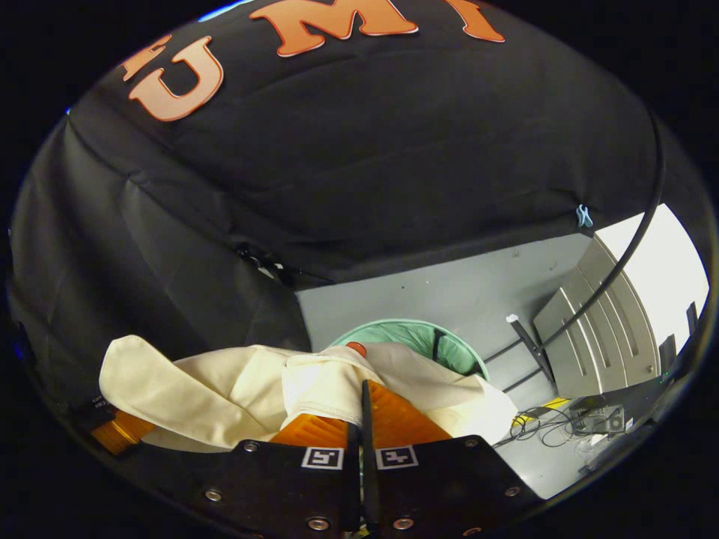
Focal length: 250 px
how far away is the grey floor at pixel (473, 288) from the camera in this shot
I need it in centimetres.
95.8
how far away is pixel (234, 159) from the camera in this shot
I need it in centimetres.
57.4
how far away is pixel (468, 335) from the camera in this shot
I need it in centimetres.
85.3
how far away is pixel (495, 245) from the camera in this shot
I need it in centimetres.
99.3
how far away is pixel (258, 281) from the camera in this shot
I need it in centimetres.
99.9
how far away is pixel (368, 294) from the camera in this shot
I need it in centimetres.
110.8
